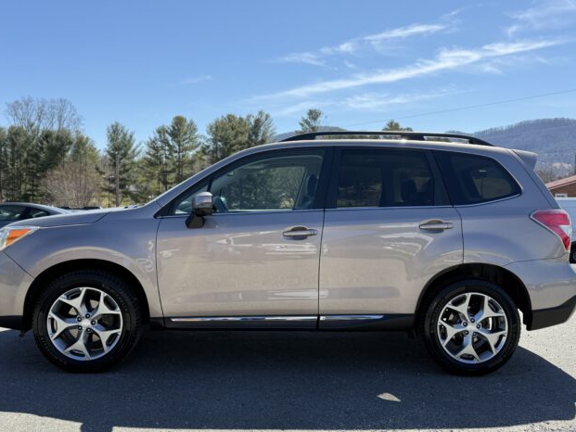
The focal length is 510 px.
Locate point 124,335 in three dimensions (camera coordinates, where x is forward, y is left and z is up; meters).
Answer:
(4.07, 1.32, -0.96)

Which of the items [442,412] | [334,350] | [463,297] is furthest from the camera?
[334,350]

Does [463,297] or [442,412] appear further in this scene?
[463,297]

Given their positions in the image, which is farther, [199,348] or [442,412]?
[199,348]

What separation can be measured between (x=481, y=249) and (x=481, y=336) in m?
0.71

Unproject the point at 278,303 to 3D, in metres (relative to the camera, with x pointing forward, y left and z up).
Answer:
(4.07, 0.08, -0.70)

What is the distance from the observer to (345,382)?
404cm

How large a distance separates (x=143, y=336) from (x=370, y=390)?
2.57 meters

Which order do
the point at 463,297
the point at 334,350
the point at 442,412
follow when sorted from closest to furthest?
the point at 442,412 < the point at 463,297 < the point at 334,350

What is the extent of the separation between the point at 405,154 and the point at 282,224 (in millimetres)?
1258

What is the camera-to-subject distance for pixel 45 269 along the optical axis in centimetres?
409

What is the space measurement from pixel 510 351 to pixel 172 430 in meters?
2.73

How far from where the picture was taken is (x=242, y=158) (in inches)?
170

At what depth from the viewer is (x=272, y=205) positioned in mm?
4217

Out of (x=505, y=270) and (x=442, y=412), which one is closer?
(x=442, y=412)

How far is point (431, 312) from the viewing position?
4.15 meters

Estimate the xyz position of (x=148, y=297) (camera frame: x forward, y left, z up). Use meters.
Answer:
(4.07, 1.12, -0.65)

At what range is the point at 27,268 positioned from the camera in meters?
4.07

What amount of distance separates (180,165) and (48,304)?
215 feet

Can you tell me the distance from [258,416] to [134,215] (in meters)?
1.87

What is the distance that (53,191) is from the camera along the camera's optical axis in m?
57.2

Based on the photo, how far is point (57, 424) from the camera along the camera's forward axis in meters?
3.19

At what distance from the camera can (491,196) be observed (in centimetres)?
431
